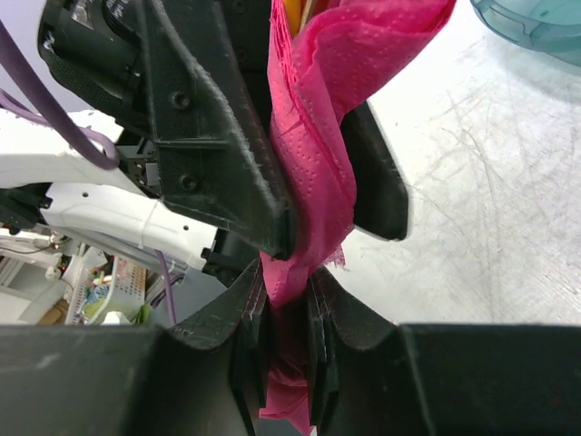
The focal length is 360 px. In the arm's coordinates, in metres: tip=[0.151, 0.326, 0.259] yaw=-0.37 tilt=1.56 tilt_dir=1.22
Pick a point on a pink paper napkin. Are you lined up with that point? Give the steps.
Pink paper napkin: at (358, 43)
Where the gripper would land if lowered vertically: (281, 261)
Error right in the image ~ 0.076 m
Error up in the image ~ 0.007 m
Image right, in the arm's axes = (cos(yaw), sin(yaw)) = (cos(-0.37), sin(-0.37)) = (0.932, -0.362)
Image up, in the arm's axes = (-sin(yaw), cos(yaw)) = (0.362, 0.932)
Move = error right * image right + error up * image up = 0.076 * (0.932, -0.362) + 0.007 * (0.362, 0.932) = (0.073, -0.021) m
New position = tip + move = (0.151, 0.326) + (0.073, -0.021) = (0.224, 0.305) m
Distance to move = sqrt(0.073**2 + (-0.021)**2) = 0.076 m
Lined up (within 0.02 m)? 0.076 >= 0.02, so no
